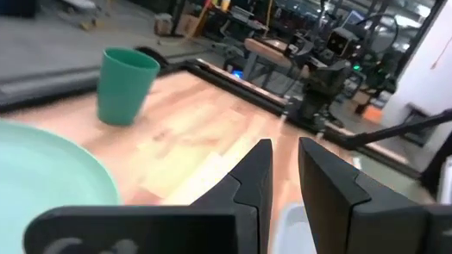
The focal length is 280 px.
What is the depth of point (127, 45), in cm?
359.6
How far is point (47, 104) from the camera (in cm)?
39.9
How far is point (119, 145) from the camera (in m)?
0.385
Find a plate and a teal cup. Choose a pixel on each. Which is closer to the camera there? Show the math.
Plate: pixel (42, 175), depth ~ 28.0 cm
Teal cup: pixel (130, 69), depth ~ 38.4 cm
Comparison: 28.0 < 38.4
Closer: plate
